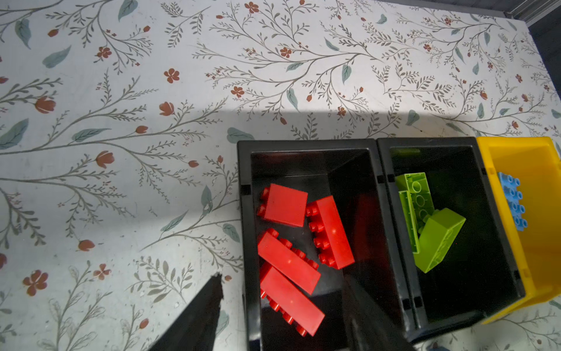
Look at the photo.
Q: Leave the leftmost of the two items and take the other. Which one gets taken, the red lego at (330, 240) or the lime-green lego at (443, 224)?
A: the lime-green lego
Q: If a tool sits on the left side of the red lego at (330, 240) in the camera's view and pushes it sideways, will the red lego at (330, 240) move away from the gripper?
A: yes
